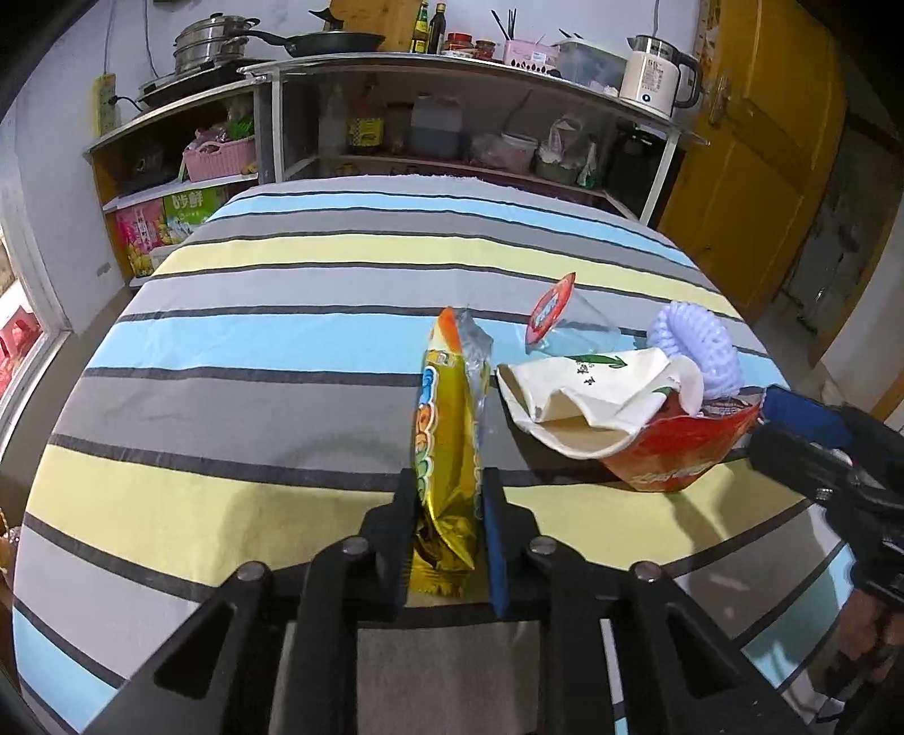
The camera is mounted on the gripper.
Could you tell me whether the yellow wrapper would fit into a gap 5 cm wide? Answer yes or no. Yes
